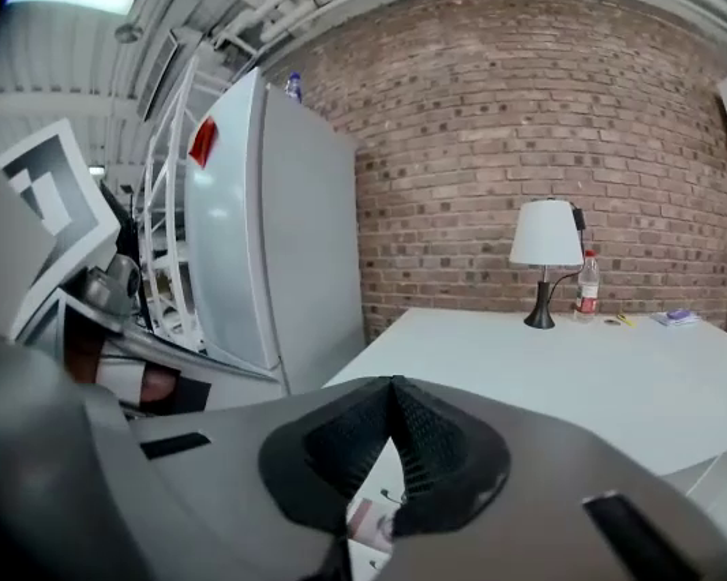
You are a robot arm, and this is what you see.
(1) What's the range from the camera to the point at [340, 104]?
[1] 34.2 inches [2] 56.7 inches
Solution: [1]
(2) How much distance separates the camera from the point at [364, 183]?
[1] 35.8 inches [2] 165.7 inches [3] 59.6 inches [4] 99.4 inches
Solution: [1]
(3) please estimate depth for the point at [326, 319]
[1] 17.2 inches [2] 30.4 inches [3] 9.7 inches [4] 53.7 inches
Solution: [2]
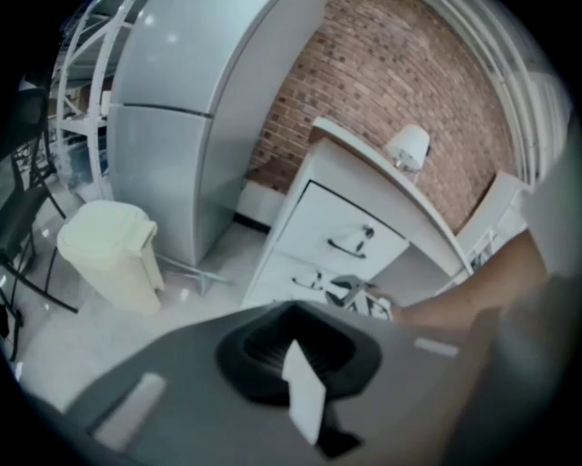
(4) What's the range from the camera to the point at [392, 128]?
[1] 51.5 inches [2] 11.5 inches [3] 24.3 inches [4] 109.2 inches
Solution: [3]
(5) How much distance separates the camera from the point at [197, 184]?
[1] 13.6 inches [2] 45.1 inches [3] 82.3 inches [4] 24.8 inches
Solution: [1]
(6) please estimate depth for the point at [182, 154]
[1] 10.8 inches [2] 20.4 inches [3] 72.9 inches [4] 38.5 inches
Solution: [1]
